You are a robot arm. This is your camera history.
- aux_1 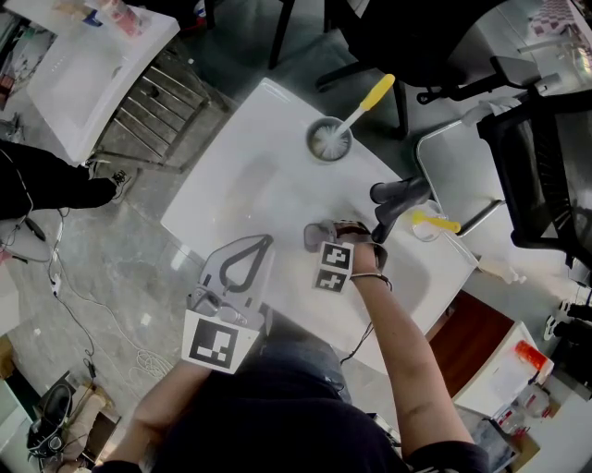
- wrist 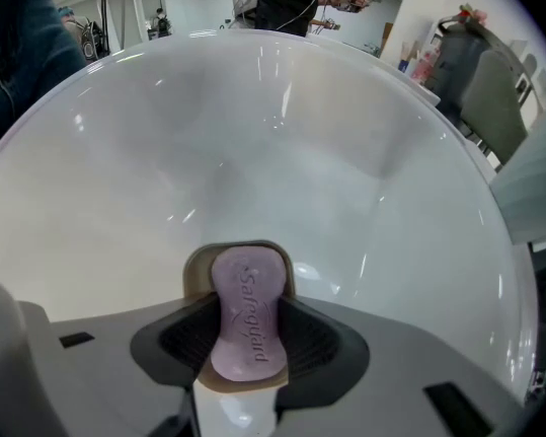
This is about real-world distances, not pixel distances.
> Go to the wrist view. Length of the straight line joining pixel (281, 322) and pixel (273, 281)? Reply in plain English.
3.3 cm or so.
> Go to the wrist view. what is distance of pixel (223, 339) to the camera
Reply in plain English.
The camera is 8.9 cm from pixel (223, 339).
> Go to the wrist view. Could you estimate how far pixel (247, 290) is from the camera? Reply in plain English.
9.3 cm or so.
